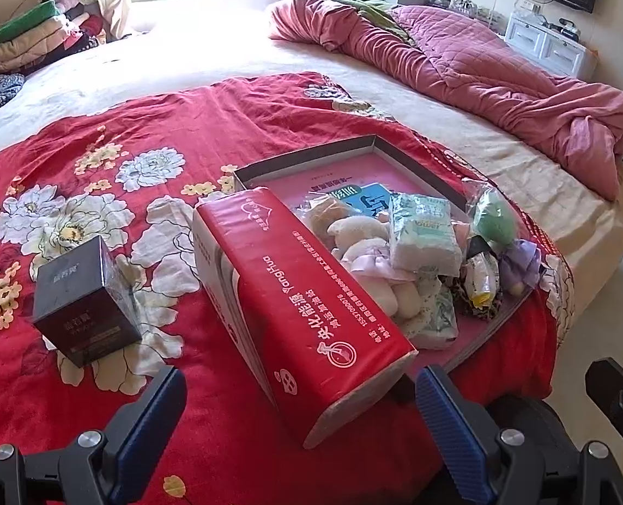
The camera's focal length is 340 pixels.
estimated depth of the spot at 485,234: 299 millimetres
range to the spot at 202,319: 272 millimetres
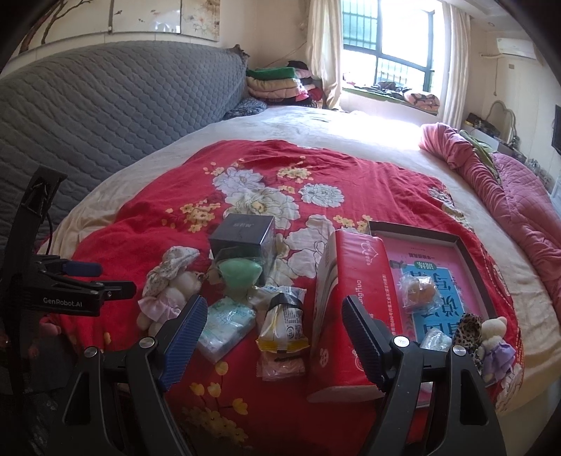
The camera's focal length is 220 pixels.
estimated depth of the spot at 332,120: 1198 millimetres
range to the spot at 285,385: 192 millimetres
